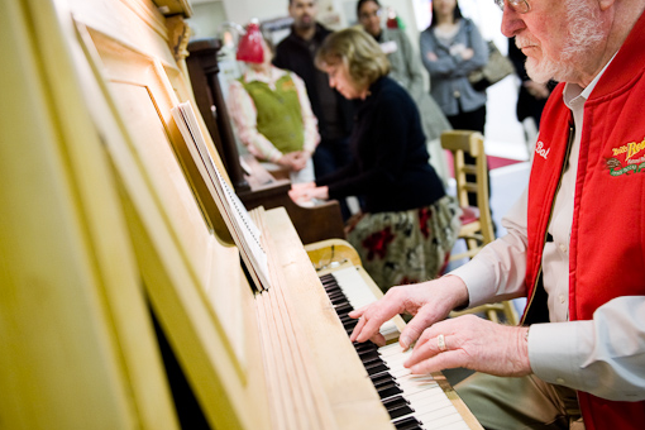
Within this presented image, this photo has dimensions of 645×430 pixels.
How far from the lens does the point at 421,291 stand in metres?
1.35

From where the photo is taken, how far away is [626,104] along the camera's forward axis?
1084mm

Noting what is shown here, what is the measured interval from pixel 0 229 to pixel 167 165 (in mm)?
457

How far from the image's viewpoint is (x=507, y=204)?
5348mm

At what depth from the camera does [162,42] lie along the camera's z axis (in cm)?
158

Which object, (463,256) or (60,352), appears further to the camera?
(463,256)

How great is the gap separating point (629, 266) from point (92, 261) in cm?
95

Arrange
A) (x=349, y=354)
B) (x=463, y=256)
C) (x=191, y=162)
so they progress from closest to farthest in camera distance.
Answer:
1. (x=349, y=354)
2. (x=191, y=162)
3. (x=463, y=256)

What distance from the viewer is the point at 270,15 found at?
609 centimetres

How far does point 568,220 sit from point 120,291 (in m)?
1.01

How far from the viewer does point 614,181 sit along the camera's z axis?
3.54ft

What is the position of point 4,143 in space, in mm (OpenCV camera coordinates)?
(-301, -68, 527)

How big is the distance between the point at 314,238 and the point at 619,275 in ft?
4.00

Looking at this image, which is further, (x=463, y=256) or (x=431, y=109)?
(x=431, y=109)

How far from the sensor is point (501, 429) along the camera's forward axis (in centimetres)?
135

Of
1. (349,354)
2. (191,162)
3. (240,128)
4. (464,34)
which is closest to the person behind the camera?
(349,354)

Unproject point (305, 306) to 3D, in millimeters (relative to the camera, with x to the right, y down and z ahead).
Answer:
(-37, 200, 1224)

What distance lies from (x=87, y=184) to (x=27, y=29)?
0.16 meters

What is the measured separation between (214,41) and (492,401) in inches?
65.7

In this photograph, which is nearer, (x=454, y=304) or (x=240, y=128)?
(x=454, y=304)

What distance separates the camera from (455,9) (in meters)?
5.13

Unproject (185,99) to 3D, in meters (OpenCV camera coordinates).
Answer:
(-0.42, -0.36, 1.69)

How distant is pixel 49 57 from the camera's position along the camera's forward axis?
530mm
